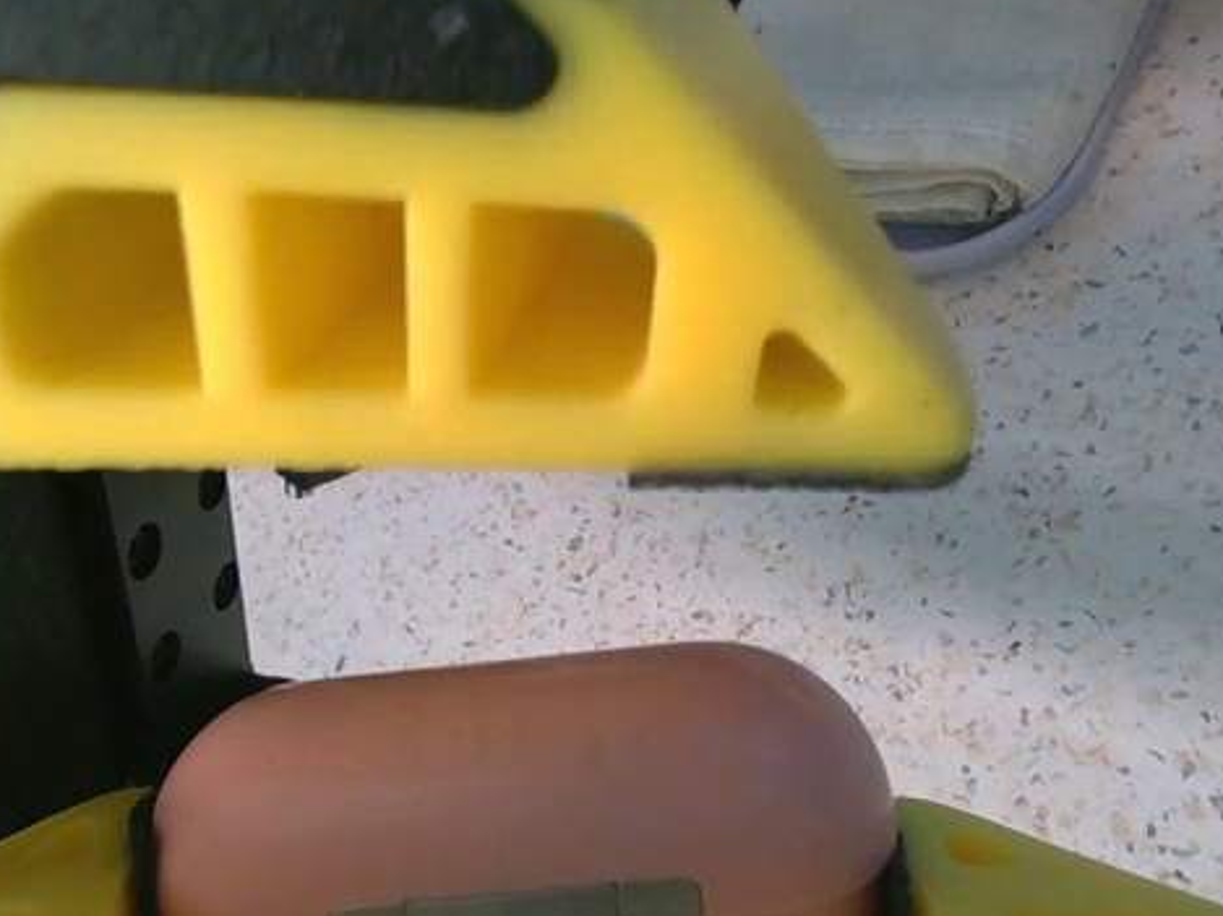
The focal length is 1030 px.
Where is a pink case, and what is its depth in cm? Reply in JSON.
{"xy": [554, 878], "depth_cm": 6.8}
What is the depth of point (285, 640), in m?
0.328
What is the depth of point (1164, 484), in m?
0.207
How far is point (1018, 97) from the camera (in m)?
0.218
